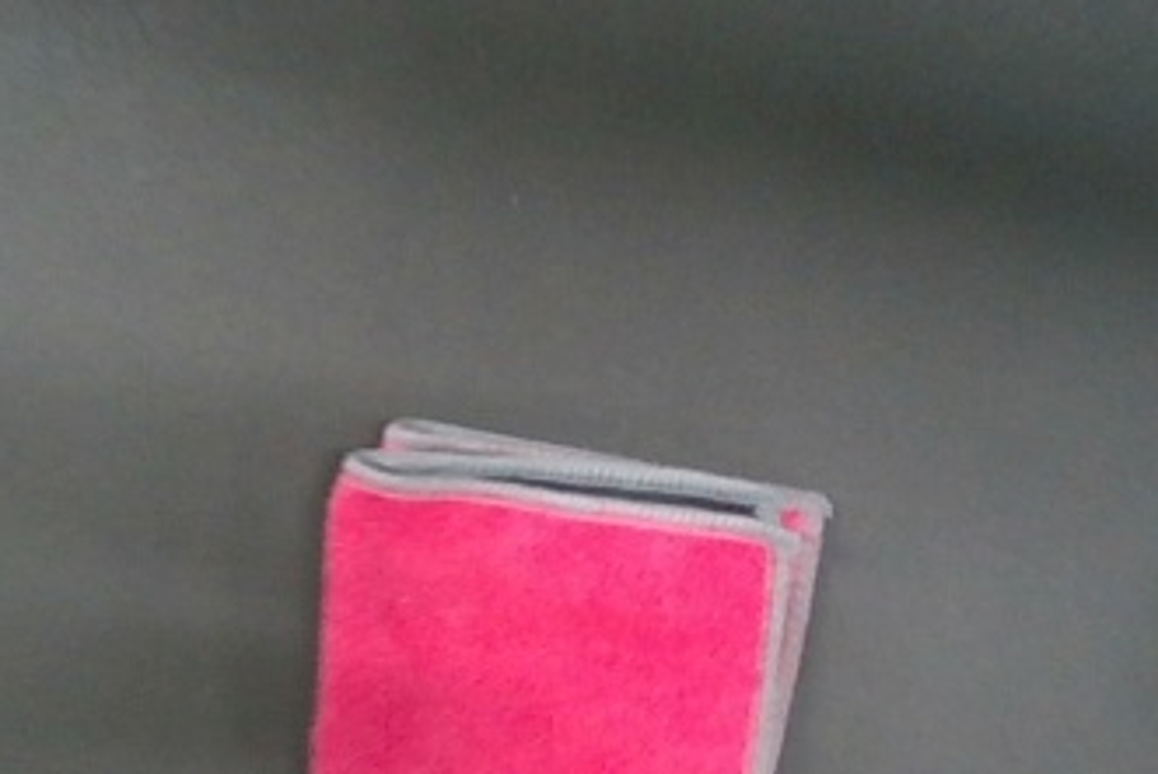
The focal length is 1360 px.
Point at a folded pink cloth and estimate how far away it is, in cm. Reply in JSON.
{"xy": [558, 695], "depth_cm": 35.5}
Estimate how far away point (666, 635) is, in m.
0.35
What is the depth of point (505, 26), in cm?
33.9
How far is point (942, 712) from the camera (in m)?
0.36
